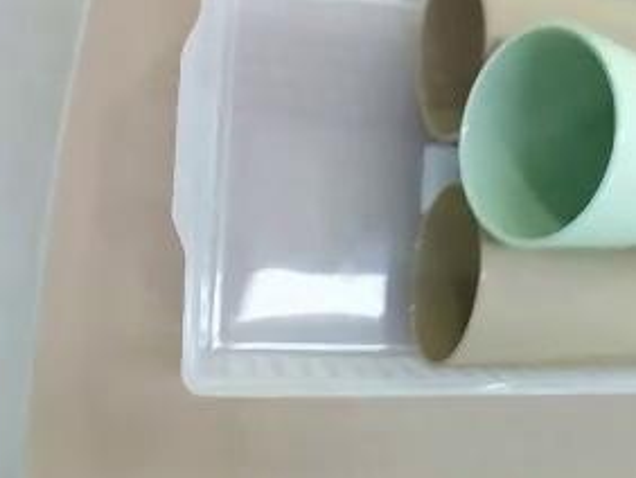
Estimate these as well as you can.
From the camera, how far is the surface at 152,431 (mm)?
I'd say 390mm.

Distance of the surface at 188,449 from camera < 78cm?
yes

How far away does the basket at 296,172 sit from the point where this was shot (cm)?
About 40.6cm.

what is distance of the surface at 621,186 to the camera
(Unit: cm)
Roughly 26.5cm from the viewpoint.

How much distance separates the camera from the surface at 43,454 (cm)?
It's 38.1cm away.

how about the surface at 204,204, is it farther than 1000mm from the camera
no

